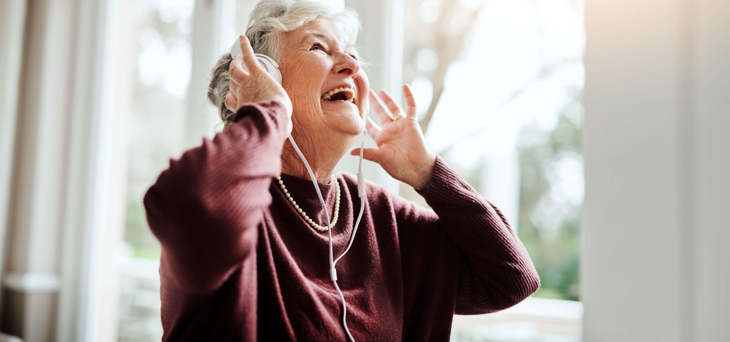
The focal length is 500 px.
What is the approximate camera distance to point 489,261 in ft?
3.66

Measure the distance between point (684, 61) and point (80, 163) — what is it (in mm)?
2592

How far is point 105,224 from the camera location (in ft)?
8.30

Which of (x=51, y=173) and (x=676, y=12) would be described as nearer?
(x=676, y=12)

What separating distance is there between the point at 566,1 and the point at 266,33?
2.32 m

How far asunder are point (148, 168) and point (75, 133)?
71.4 inches

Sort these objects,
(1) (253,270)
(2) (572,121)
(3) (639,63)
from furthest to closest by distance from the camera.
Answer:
1. (2) (572,121)
2. (3) (639,63)
3. (1) (253,270)

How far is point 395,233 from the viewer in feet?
3.76

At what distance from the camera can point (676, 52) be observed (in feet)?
3.39

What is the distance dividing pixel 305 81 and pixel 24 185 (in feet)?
7.55

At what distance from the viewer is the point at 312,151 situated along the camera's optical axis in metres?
1.08

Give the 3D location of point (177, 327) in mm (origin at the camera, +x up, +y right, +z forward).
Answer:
(-272, -327, 874)

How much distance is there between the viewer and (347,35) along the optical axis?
1.20 meters

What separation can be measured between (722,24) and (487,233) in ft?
2.02

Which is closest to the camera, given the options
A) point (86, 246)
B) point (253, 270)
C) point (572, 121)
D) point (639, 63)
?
point (253, 270)

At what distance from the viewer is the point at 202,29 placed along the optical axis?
7.07 ft

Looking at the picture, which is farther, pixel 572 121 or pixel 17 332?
pixel 572 121

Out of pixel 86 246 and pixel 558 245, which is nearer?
pixel 86 246

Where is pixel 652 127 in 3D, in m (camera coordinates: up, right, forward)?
(0.09, 0.61, 1.06)

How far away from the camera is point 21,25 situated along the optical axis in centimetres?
261

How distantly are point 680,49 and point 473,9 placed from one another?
2.11 metres

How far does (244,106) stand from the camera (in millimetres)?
850

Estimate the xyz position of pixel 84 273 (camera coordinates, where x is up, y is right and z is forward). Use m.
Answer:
(-0.51, -1.41, 2.52)
